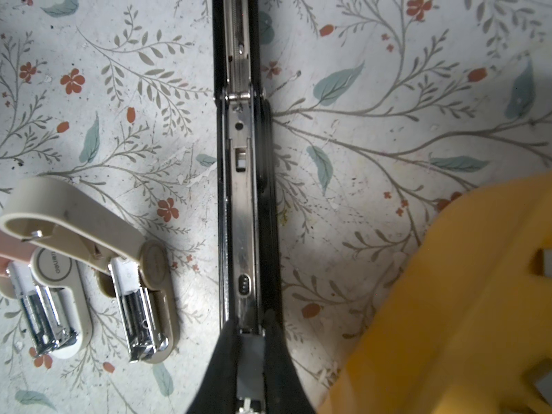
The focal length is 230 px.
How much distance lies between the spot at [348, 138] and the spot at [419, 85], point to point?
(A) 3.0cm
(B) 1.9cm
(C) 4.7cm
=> C
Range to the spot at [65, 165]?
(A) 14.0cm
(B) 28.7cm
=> A
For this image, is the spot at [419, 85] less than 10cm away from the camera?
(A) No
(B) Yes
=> A
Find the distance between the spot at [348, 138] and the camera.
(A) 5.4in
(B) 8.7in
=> A
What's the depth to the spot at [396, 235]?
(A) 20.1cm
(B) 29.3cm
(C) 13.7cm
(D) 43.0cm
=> C
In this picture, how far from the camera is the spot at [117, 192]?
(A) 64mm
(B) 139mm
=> B
